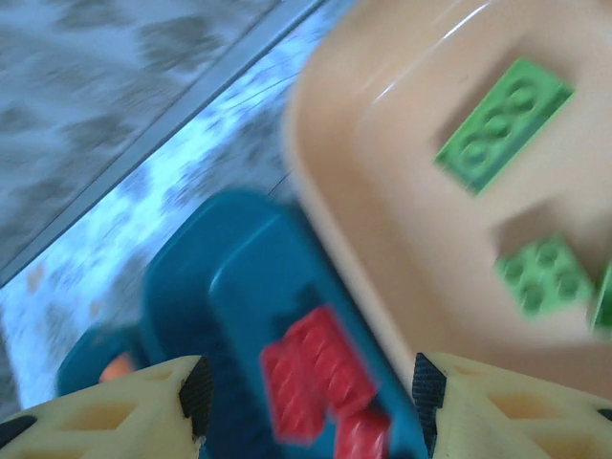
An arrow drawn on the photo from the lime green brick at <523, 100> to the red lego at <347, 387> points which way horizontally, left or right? left
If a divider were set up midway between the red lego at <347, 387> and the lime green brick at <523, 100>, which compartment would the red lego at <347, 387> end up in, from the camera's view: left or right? left
